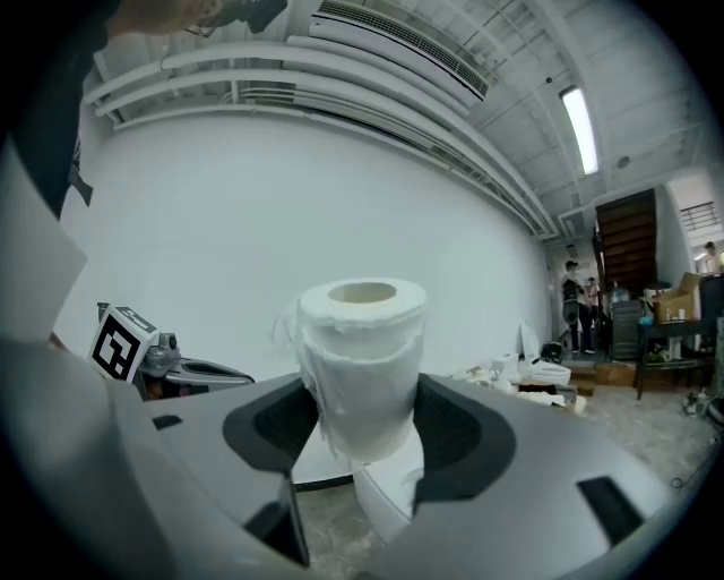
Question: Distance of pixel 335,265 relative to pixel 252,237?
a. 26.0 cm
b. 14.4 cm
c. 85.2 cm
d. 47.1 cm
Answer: d

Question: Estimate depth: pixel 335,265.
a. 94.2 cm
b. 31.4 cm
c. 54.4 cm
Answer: a

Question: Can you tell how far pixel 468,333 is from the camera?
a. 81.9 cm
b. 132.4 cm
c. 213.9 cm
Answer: b

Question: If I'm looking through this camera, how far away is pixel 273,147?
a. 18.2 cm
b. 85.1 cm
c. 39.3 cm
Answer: b

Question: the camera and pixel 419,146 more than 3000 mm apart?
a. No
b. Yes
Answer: a

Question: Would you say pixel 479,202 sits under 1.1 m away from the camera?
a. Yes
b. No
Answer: b

